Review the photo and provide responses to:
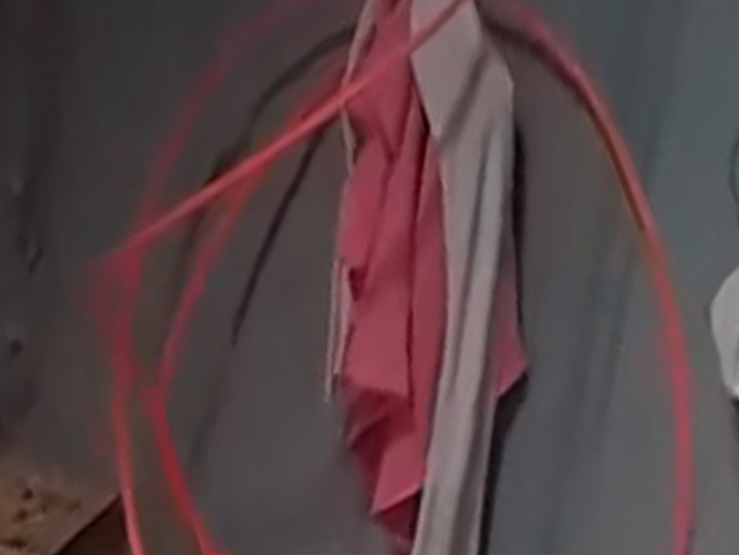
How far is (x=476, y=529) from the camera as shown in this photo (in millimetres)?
1622

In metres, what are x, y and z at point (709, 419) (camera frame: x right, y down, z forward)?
(0.306, 0.127, 1.430)

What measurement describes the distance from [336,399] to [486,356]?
6.33 inches

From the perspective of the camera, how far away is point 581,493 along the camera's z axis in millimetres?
1654

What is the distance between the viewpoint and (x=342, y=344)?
153.5cm

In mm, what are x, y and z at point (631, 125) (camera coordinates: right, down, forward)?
(248, -144, 1506)

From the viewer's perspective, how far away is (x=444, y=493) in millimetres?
1575

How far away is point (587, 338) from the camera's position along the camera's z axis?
5.175 ft

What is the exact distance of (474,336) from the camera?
5.004 ft

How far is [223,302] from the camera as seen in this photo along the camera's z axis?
70.04 inches

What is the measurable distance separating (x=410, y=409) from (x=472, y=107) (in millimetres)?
301

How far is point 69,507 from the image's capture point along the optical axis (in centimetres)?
181.8

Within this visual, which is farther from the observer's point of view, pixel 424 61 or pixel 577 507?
pixel 577 507

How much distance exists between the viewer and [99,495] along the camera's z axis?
1817 mm

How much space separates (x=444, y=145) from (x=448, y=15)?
123 millimetres

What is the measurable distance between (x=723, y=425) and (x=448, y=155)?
0.341 meters

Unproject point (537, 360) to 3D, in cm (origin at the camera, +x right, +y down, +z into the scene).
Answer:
(16.5, 8.2, 156.6)

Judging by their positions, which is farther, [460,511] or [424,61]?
[460,511]

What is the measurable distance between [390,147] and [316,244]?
0.319 metres

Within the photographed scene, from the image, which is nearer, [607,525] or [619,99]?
[619,99]

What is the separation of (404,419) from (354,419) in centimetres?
7.0
